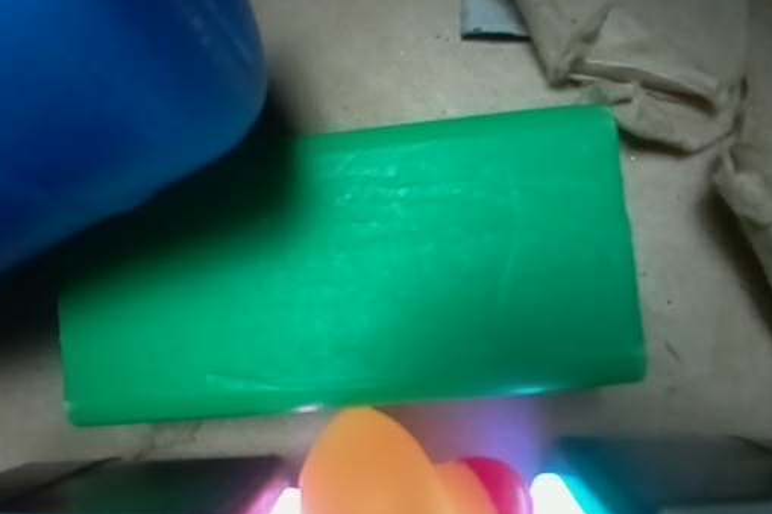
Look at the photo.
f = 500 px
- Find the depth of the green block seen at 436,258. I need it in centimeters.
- The green block seen at 436,258 lies at roughly 5.0 centimeters from the camera.
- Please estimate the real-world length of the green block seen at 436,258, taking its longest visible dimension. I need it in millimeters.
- The estimated length of the green block seen at 436,258 is 60 millimeters.
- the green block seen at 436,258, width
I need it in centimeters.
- A gripper closing on the green block seen at 436,258 needs an opening of about 2.8 centimeters.
